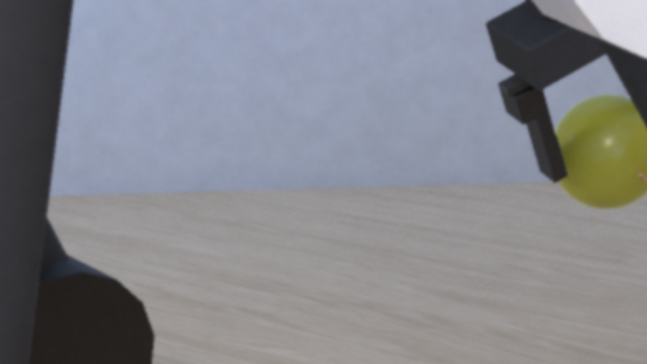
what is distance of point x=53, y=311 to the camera Maybe 514 mm.
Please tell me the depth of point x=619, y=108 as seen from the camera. Maybe 781 mm.
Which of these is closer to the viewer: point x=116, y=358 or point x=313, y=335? Point x=116, y=358 is closest.
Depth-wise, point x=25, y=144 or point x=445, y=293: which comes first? Point x=25, y=144 is nearer the lens.
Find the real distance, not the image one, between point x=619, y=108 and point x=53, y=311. Somewhere around 435 mm.
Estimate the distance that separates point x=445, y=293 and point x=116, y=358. About 2365 mm.
